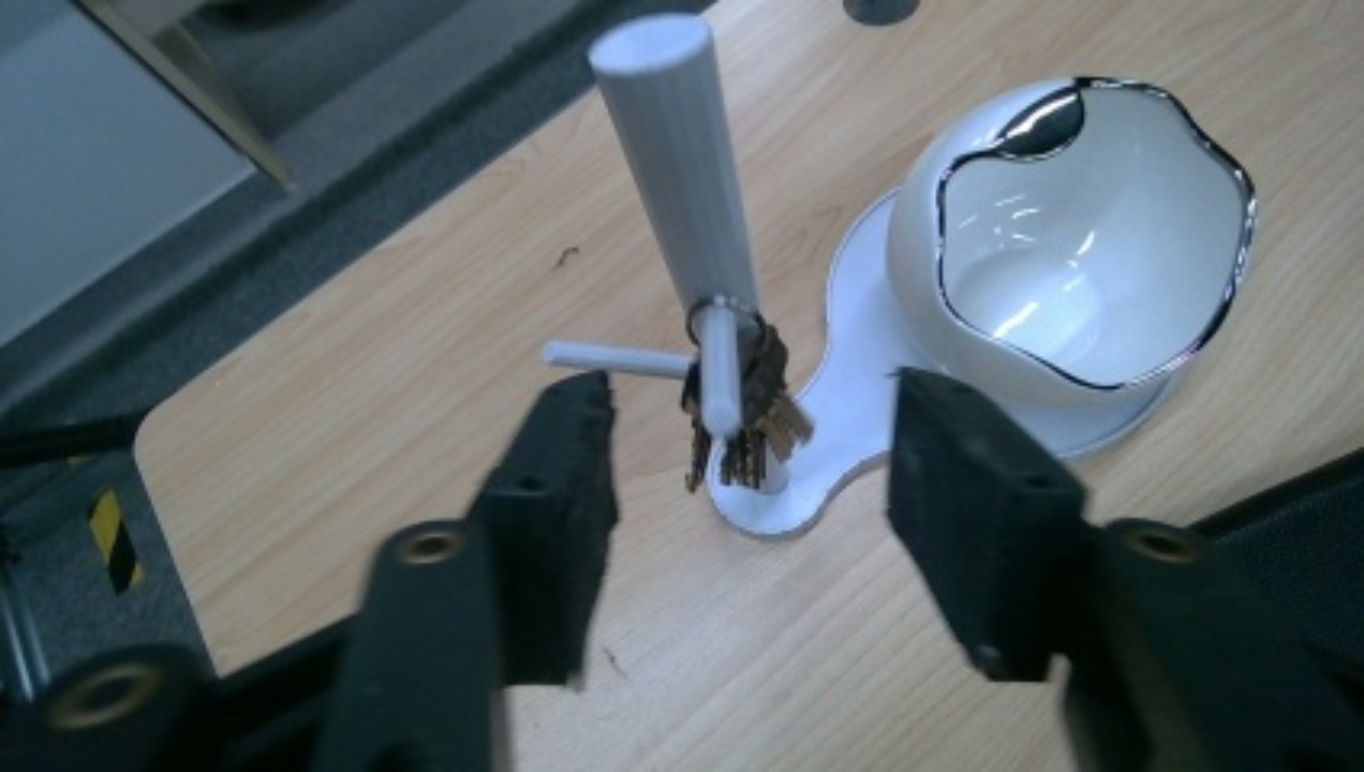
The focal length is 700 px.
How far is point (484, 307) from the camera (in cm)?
40.8
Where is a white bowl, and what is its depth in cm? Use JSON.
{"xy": [1066, 242], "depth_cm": 33.5}
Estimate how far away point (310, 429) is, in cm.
39.4
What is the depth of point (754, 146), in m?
0.422
